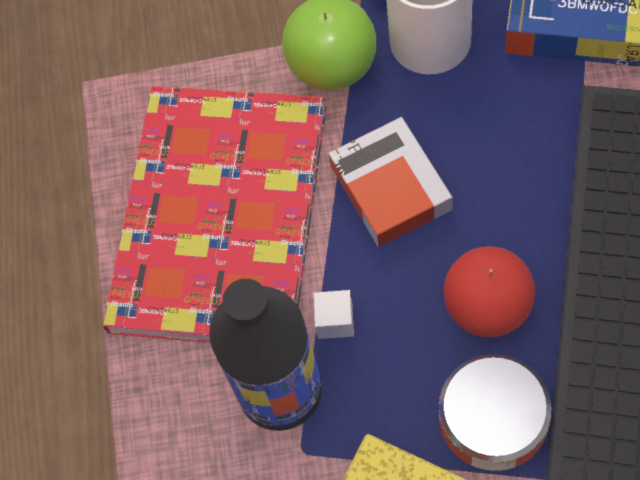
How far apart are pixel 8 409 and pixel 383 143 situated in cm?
115.5

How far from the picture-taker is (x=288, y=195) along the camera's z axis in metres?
1.08

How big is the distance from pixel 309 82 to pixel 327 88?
0.67 inches

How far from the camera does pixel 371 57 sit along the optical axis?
1106 mm

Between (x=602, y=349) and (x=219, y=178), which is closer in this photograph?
(x=602, y=349)

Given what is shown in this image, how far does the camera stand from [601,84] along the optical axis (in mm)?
1122

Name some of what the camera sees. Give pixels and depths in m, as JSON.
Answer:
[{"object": "book", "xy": [213, 206], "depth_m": 1.086}, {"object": "bottle", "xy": [266, 355], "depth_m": 0.884}]

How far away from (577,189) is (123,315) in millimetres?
389

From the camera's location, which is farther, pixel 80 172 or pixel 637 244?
pixel 80 172

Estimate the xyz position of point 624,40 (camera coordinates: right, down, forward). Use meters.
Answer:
(0.259, -0.170, 1.094)

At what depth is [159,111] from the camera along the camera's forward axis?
112.9 cm

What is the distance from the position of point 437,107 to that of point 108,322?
1.116 feet

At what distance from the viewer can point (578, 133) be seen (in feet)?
3.58

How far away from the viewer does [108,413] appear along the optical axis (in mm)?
2023

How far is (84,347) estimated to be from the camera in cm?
207.3

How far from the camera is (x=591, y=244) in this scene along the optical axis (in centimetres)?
104.2

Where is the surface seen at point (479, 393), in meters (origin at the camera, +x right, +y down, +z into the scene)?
(0.122, 0.117, 0.981)

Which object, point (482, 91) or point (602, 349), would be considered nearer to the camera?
point (602, 349)
